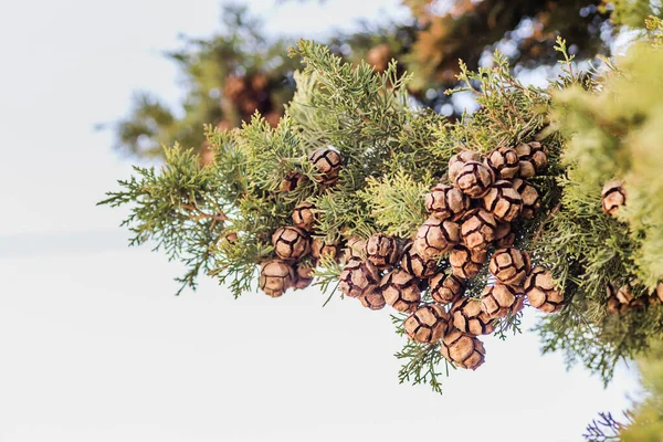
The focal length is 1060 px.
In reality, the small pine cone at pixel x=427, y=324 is 3.0 centimetres wide.
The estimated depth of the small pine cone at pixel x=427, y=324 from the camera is 70.3 centimetres.
